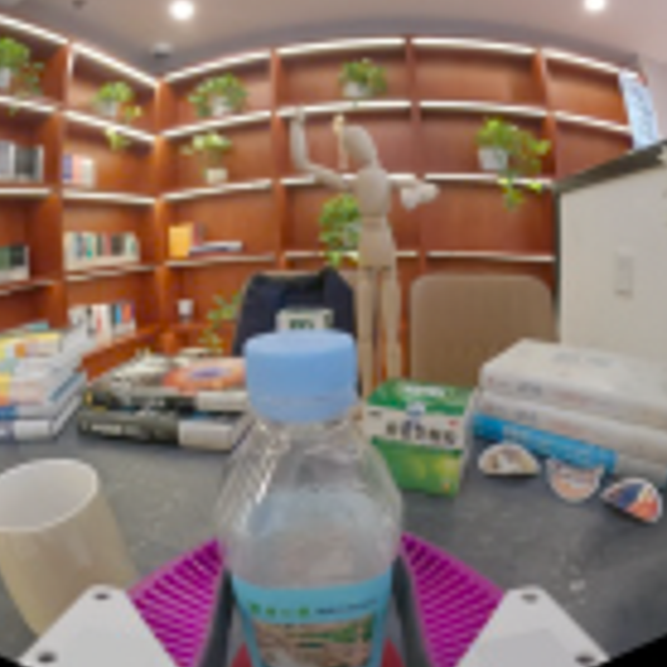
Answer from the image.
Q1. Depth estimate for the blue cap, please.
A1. 0.10 meters.

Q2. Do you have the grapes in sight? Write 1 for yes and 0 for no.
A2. 0

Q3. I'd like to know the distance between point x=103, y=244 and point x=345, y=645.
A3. 2.45 meters.

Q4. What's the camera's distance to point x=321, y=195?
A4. 2.40 meters.

